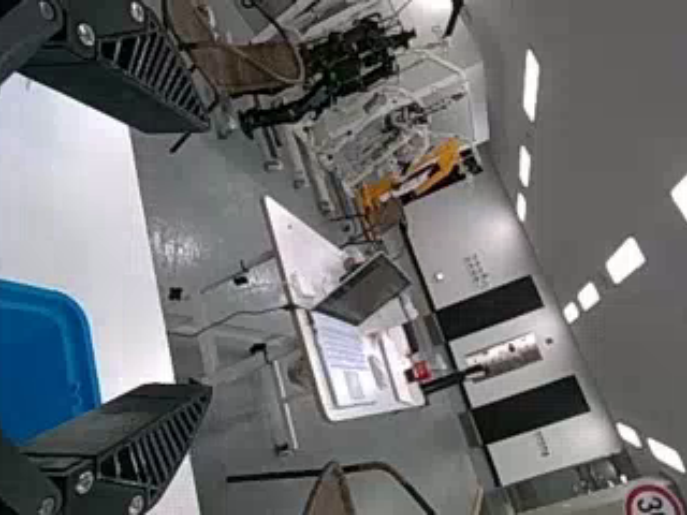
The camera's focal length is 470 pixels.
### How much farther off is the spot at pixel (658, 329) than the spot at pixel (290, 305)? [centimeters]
The spot at pixel (658, 329) sits 352 cm further back.

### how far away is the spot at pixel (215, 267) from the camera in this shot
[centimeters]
The camera is 231 cm from the spot at pixel (215, 267).

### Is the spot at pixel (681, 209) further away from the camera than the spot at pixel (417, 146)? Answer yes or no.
No.

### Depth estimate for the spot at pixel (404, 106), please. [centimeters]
The depth is 477 cm.

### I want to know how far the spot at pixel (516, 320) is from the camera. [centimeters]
Around 857 cm.

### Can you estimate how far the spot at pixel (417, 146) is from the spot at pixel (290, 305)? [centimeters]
roughly 466 cm

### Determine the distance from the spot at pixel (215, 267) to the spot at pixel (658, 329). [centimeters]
The distance is about 458 cm.

